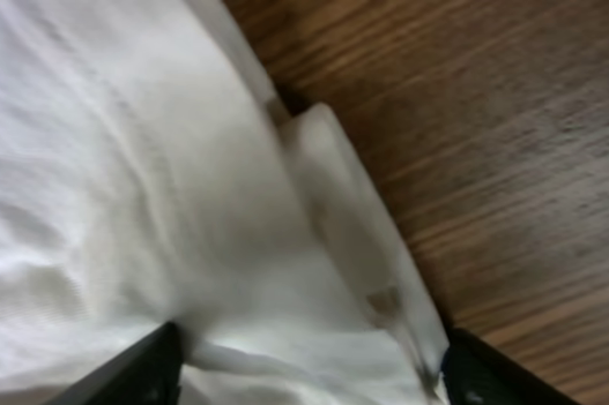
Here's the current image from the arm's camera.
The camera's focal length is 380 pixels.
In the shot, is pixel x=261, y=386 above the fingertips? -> no
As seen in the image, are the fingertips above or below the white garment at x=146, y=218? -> below
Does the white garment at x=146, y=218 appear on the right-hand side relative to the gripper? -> no
